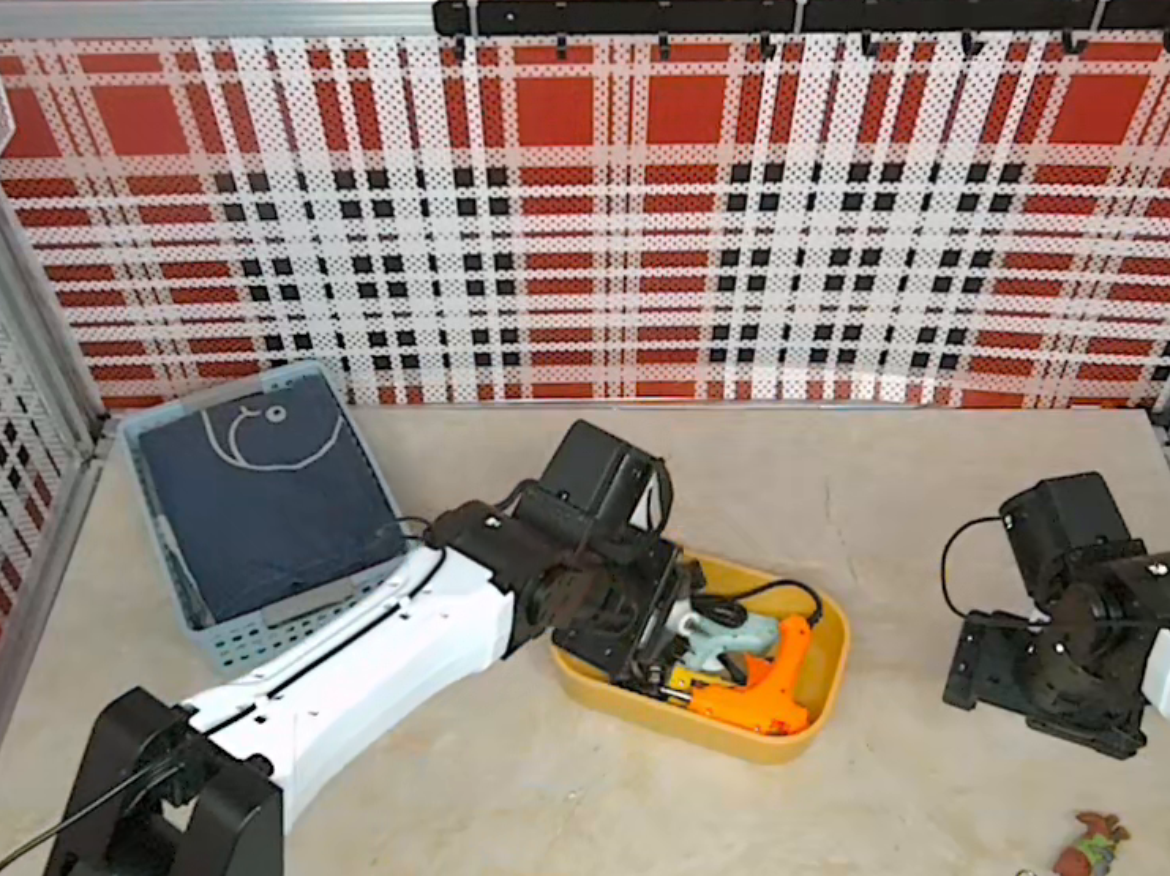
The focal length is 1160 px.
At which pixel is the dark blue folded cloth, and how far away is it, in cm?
(262, 497), 108.2 cm
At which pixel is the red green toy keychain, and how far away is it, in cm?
(1087, 864), 90.4 cm
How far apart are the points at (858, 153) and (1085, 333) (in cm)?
34.9
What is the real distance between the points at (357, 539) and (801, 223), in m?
0.520
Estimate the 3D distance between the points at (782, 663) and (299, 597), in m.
0.413
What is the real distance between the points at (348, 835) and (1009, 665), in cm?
52.8
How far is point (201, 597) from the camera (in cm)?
103.1
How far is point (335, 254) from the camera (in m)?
1.142
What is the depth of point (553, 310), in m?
1.212
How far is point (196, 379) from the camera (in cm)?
125.5
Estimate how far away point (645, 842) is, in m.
0.939
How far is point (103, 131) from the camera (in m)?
1.016
